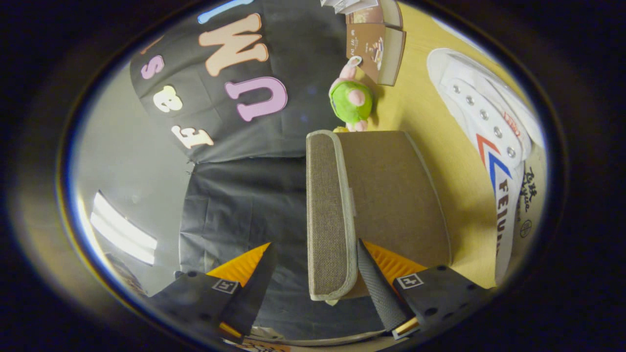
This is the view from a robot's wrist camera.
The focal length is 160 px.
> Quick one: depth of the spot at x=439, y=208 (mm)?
Depth: 169 mm.
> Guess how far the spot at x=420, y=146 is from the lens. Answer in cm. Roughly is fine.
About 22 cm.
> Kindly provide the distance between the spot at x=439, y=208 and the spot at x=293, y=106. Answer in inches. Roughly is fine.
Looks like 34 in.
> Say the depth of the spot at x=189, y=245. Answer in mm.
Somewhere near 817 mm.
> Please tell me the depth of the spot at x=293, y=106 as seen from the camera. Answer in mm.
I'd say 782 mm.
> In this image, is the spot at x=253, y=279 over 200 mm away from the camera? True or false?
False.
